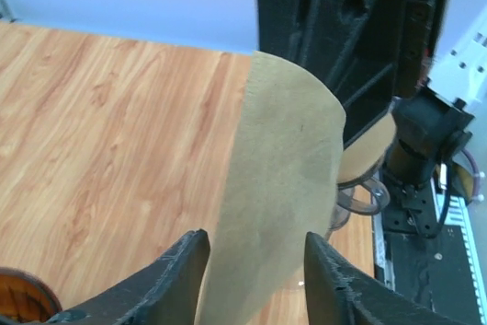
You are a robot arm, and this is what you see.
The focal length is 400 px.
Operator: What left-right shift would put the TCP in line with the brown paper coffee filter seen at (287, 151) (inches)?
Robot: Something like 0.4 inches right.
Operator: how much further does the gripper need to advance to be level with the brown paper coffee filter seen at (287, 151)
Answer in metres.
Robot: 0.006 metres from the fingertips.
